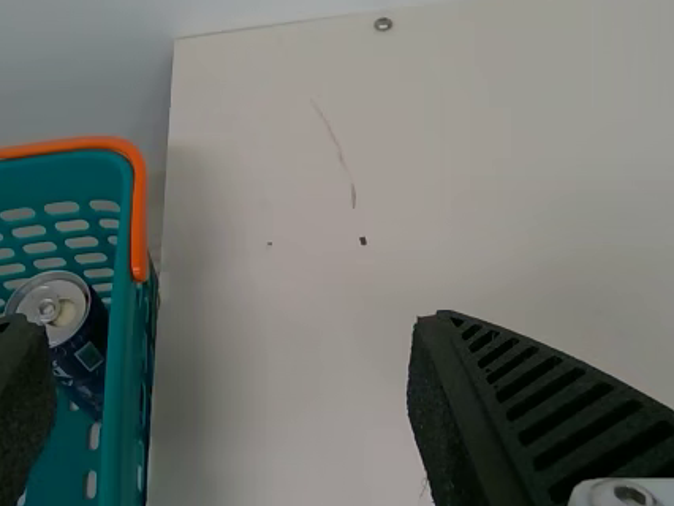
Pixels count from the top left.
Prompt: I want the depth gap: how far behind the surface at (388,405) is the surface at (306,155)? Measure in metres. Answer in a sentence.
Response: The surface at (306,155) is farther by 0.101 meters.

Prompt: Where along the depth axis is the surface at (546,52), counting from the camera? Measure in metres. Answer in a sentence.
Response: I'd say 0.472 meters.

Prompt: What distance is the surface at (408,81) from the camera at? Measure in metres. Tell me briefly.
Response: Estimated at 0.464 meters.

